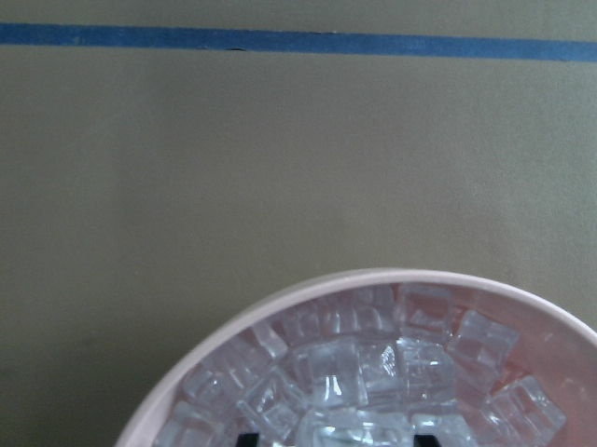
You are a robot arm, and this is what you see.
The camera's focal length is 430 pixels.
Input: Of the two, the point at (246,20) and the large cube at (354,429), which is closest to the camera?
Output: large cube at (354,429)
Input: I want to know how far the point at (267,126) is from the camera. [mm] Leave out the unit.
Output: 221
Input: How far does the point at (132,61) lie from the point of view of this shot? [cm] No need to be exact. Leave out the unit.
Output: 21
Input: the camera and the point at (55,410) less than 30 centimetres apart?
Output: Yes
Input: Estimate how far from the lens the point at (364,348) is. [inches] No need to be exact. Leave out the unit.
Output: 7
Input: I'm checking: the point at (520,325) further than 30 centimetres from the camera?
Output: No
